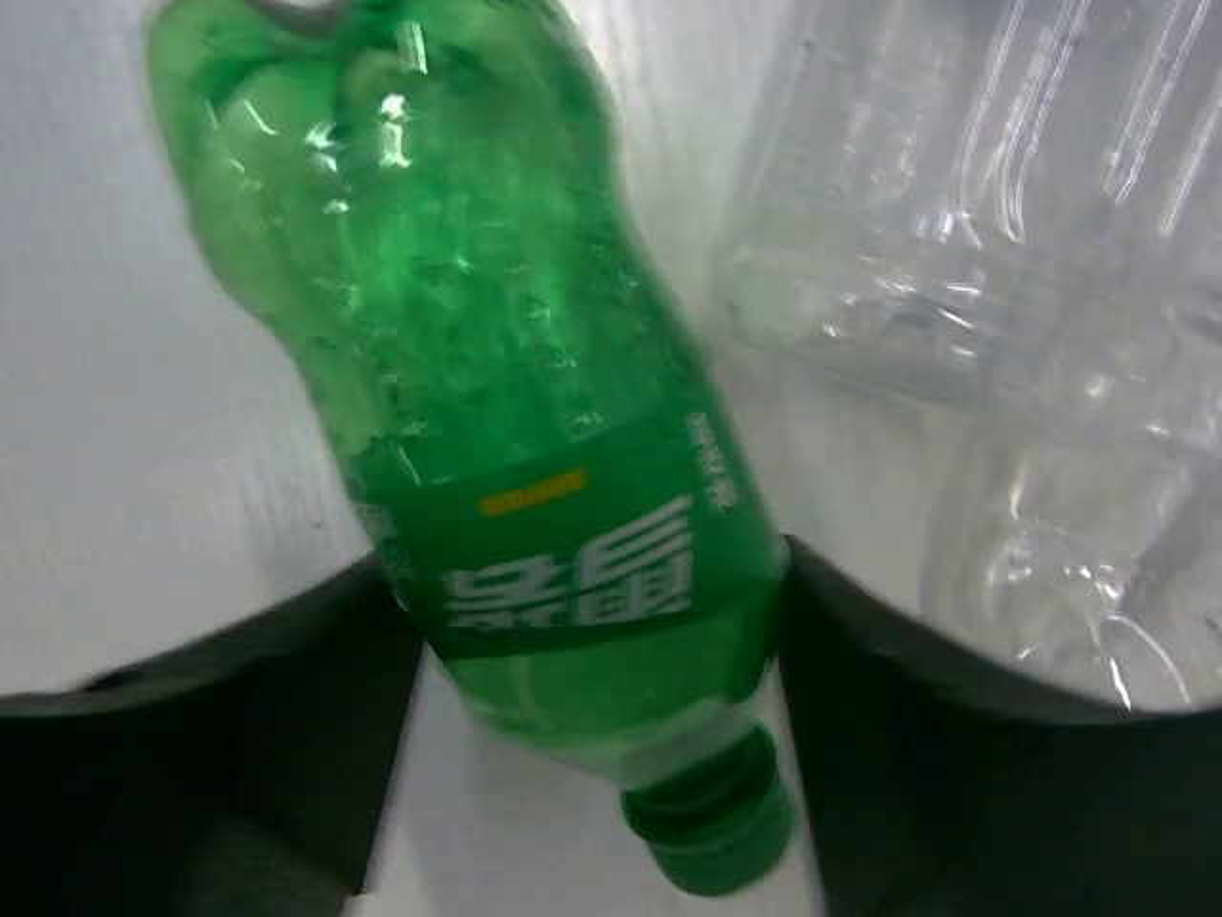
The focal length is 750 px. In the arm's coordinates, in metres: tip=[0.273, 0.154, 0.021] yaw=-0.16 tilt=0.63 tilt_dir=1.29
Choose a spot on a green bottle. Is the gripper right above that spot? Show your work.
Green bottle: at (396, 170)
Where the gripper would land: (598, 549)
Error right in the picture: about -0.027 m
Error up in the picture: about 0.067 m
Picture right, in the arm's axes = (cos(yaw), sin(yaw)) = (cos(-0.16), sin(-0.16)) = (0.987, -0.159)
Picture up, in the arm's axes = (-sin(yaw), cos(yaw)) = (0.159, 0.987)
Move = error right * picture right + error up * picture up = -0.027 * (0.987, -0.159) + 0.067 * (0.159, 0.987) = (-0.016, 0.070) m
Target = tip + move = (0.273, 0.154) + (-0.016, 0.070) = (0.257, 0.224) m
Distance to move = sqrt((-0.016)^2 + 0.070^2) = 0.072 m
Lined up (within 0.02 m)? 0.072 >= 0.02, so no
